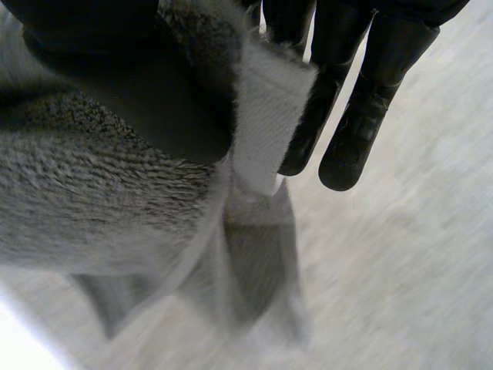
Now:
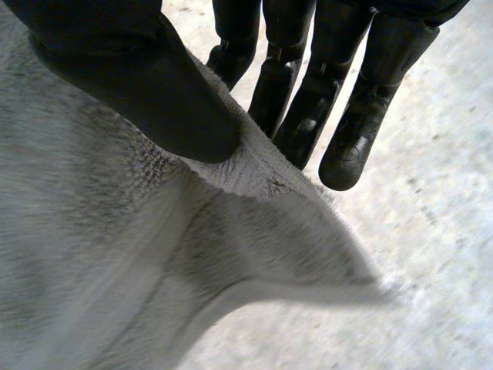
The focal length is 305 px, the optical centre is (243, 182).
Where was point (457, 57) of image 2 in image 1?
out of view
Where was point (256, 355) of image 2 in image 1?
out of view
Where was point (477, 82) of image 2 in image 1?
out of view
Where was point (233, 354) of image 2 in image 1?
out of view
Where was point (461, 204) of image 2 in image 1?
out of view
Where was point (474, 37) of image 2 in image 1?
out of view
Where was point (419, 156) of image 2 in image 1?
out of view
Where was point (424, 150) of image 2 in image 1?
out of view
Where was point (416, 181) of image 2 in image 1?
out of view
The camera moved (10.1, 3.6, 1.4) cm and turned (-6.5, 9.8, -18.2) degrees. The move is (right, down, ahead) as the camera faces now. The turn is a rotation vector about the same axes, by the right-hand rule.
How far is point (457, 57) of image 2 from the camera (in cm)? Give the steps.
In image 1: out of view, so can't triangulate
Depth ~ 71.6 cm
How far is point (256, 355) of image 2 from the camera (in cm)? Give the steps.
In image 1: out of view, so can't triangulate
Depth ~ 50.7 cm
